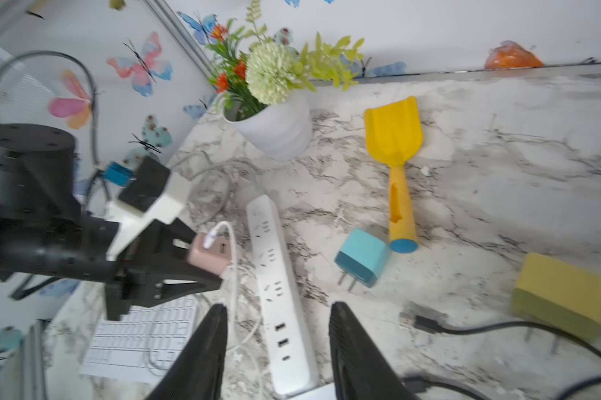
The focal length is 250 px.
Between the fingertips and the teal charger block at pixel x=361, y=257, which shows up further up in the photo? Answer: The teal charger block at pixel x=361, y=257.
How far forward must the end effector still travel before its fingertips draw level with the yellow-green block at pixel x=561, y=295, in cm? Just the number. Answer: 6
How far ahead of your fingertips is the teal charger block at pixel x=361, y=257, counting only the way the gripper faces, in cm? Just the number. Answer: 14
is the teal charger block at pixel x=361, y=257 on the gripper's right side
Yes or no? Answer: Yes.
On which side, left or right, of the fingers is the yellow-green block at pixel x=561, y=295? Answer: right
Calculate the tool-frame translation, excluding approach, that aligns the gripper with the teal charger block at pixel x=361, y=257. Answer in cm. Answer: right 9 / down 10
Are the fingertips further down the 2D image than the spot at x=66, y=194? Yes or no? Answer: Yes.
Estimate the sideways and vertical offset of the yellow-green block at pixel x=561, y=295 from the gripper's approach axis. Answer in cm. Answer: right 20 / down 6
